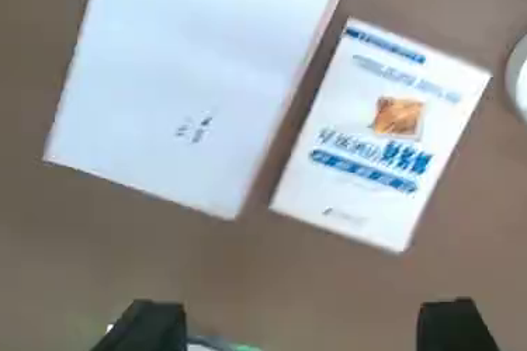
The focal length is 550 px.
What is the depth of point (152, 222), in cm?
64.5
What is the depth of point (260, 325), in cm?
72.3
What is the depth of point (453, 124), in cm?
61.4
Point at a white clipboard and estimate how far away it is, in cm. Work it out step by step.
Position in the image: (205, 20)
Opposite edges: (85, 17), (288, 107)
Apparent span = √((288 − 85)² + (107 − 17)²) = 222 px
True span ≈ 22.4 cm
Depth = focal length × true span / apparent span = 550 × 22.4 / 222 = 55.5 cm
